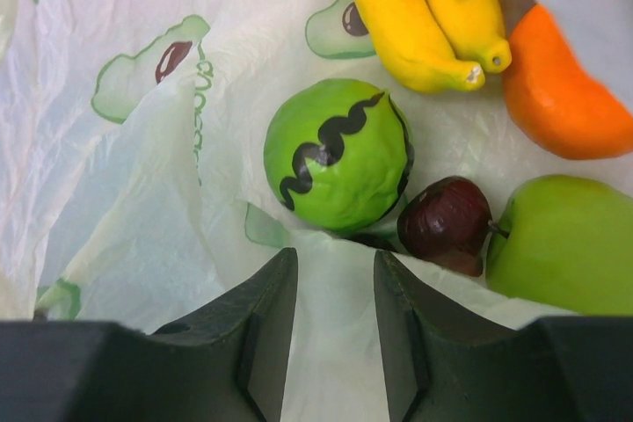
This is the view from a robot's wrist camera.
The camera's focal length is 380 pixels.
To hold on to the dark plum for as long as possible while panning, which way should the camera go, left or right?
Answer: Right.
Within the frame, could more equal-width items be lined up side by side to the left of the green apple than to its right?
Answer: Yes.
To put the dark plum on the opposite side of the black squiggle in the camera's view, should it be moved right or left?
Answer: Left.
Which side edge of the image is the green apple not close to, right or left?
Answer: Left.
If rows were numbered upward starting from the bottom edge, which of the black squiggle or the dark plum would be in a higher-numbered row?
Answer: The black squiggle.
